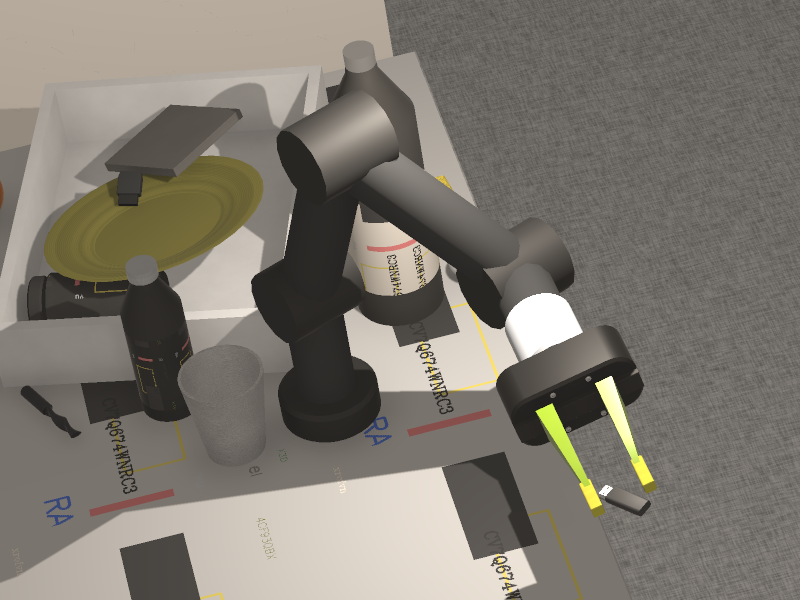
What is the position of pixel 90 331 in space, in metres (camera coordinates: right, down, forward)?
(-0.304, 0.031, 3.412)

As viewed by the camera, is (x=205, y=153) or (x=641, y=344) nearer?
(x=205, y=153)

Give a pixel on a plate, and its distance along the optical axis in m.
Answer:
(157, 220), 3.538 m

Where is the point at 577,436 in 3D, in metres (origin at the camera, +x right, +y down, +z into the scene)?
(0.230, 0.177, 4.499)

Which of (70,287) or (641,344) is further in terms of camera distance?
(641,344)

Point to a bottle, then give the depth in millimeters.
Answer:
(155, 339), 3328 millimeters

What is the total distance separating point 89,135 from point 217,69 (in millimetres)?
400

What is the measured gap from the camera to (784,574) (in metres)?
4.264

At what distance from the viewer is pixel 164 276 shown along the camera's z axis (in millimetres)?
3484

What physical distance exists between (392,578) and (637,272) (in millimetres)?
1598

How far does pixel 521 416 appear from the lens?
3.024 metres

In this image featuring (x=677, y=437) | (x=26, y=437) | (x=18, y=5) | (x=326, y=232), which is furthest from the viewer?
(x=677, y=437)

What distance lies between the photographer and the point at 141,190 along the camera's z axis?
11.751 feet

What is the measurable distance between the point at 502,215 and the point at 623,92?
0.311 metres

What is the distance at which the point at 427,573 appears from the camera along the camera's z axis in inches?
125.69

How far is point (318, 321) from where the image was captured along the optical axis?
3.253 m

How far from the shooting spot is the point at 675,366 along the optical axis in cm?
457.6

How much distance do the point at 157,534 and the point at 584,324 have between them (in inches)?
58.10

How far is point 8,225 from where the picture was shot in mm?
3665
